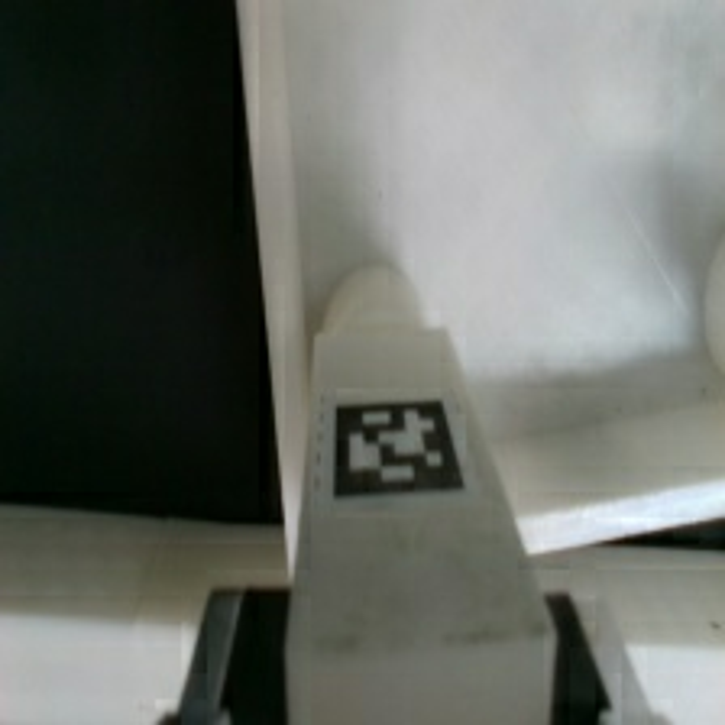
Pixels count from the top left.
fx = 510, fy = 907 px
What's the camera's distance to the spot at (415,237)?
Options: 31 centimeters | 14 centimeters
14 centimeters

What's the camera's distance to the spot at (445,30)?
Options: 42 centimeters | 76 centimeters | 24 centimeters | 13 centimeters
13 centimeters

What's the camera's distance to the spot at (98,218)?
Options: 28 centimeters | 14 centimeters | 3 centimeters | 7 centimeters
14 centimeters

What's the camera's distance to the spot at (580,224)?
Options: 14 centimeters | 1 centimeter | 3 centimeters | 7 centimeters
14 centimeters

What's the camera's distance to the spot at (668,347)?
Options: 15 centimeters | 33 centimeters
15 centimeters

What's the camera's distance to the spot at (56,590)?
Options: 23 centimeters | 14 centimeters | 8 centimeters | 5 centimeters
14 centimeters

